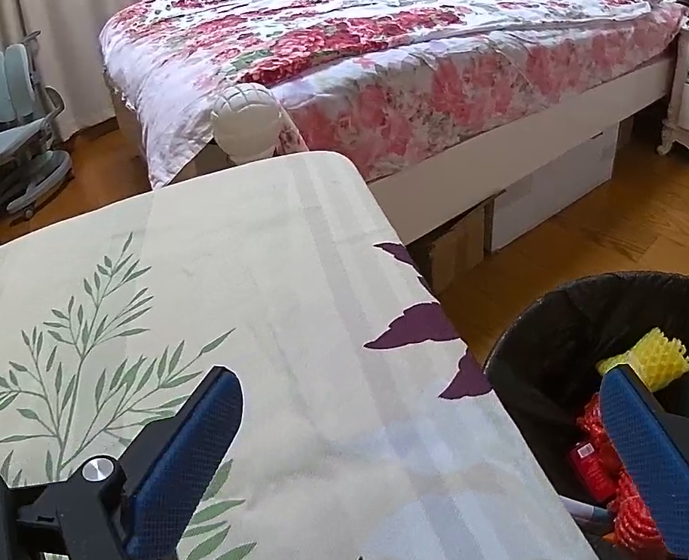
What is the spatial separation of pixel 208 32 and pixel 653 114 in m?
1.744

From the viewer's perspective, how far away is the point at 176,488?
0.086 m

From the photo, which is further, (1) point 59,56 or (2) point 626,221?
(1) point 59,56

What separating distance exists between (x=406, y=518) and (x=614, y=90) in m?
1.380

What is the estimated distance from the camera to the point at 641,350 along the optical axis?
0.314 m

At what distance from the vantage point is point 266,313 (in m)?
0.249

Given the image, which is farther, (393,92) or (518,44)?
(518,44)

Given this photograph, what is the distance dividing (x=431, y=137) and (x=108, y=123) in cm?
253.3

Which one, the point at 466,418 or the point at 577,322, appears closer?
the point at 466,418

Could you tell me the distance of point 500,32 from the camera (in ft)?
2.650

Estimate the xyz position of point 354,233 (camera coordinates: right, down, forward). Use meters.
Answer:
(0.006, -0.030, 0.296)

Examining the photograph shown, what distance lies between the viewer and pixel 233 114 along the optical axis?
546mm

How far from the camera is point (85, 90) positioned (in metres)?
2.354

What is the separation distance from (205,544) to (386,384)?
0.107 meters

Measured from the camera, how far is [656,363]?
0.301 meters

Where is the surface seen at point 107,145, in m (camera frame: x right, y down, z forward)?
(-1.419, -0.744, 2.401)

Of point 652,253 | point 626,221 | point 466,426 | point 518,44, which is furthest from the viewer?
point 626,221

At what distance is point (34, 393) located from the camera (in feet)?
0.725

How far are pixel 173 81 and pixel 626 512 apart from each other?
0.791m

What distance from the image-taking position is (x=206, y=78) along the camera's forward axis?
62.9 centimetres

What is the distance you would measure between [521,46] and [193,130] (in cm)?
65.6

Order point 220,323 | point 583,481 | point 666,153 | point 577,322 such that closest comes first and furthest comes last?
1. point 220,323
2. point 583,481
3. point 577,322
4. point 666,153

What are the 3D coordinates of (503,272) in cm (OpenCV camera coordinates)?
(41.4, -1.7, 116.7)
